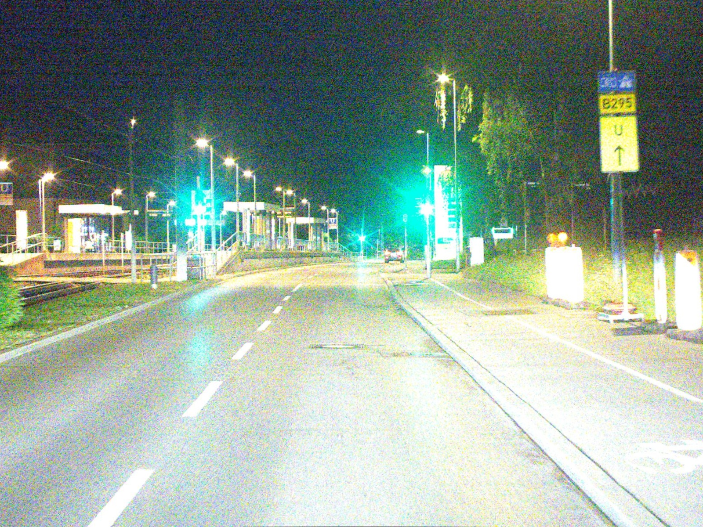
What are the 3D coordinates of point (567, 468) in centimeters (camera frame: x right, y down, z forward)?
(145, 137, 1011)

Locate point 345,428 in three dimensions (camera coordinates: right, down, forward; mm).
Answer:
(-53, 1362, 12500)

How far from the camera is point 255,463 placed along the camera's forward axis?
10.5 metres

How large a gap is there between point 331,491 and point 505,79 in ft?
175

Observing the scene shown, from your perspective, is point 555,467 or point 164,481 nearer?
point 164,481

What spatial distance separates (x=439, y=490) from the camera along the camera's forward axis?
959 centimetres

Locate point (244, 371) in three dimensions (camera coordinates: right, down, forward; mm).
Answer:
(-1256, 1269, 17765)

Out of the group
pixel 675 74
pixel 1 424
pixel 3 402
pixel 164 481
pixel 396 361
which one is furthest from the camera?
pixel 675 74

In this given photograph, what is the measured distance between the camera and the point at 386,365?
1868cm

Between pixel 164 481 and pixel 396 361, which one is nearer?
pixel 164 481

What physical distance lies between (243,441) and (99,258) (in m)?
66.8

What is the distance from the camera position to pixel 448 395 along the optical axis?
50.4 ft

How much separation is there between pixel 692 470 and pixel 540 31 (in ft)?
109

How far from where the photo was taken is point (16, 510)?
28.4ft

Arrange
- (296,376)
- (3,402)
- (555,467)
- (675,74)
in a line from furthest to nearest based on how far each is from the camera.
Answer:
1. (675,74)
2. (296,376)
3. (3,402)
4. (555,467)

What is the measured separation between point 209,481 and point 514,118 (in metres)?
53.9

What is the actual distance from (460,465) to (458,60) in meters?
54.4

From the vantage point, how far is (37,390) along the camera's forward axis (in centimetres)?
1534

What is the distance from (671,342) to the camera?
2039 centimetres

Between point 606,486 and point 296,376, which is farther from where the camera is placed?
point 296,376

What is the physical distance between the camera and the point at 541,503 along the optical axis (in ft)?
29.7

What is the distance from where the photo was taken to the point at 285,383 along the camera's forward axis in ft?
54.1

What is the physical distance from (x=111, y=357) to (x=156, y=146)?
28.5 metres
